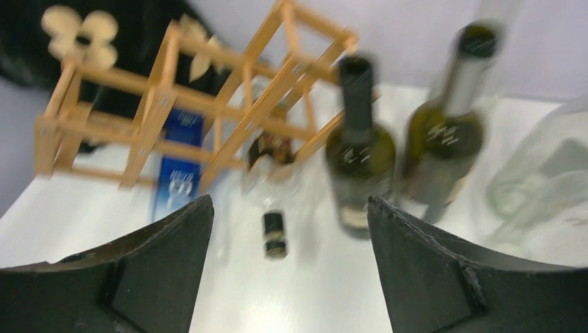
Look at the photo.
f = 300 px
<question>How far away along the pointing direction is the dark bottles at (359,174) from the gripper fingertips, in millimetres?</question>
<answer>The approach-axis offset between the TCP and the dark bottles at (359,174) is 87 millimetres.</answer>
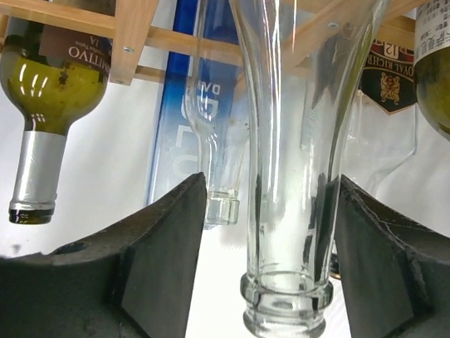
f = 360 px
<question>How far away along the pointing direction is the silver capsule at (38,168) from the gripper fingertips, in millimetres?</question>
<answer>The approach-axis offset between the TCP and the silver capsule at (38,168) is 69 millimetres.</answer>
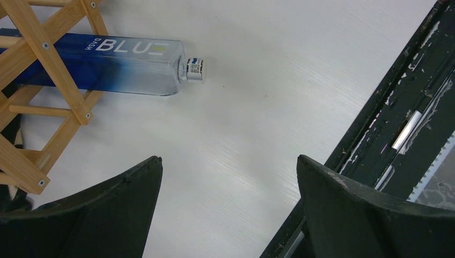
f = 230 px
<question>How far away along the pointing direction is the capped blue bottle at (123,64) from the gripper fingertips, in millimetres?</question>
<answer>The approach-axis offset between the TCP and the capped blue bottle at (123,64) is 173 millimetres.</answer>
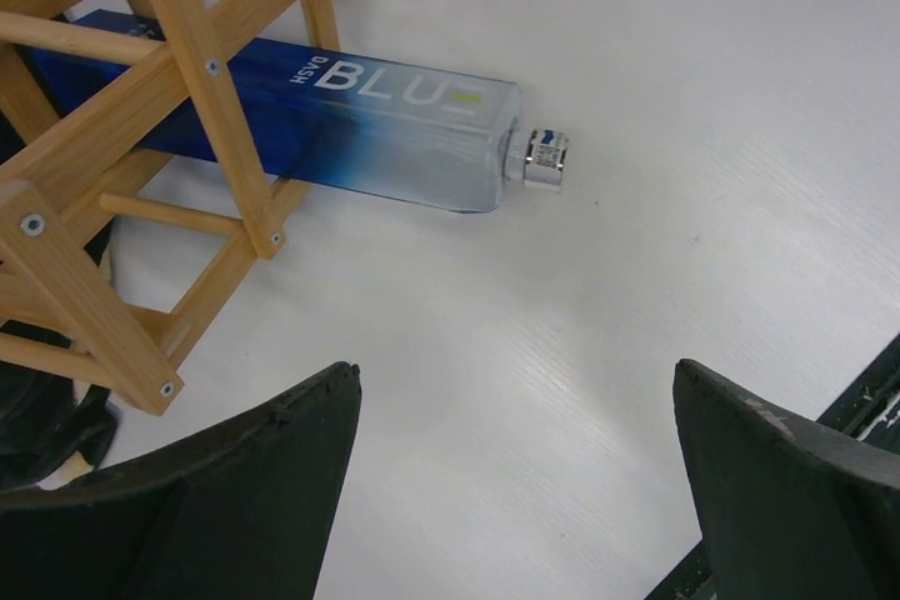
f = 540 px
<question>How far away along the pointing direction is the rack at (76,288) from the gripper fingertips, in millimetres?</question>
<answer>The approach-axis offset between the TCP and the rack at (76,288) is 51 millimetres.</answer>
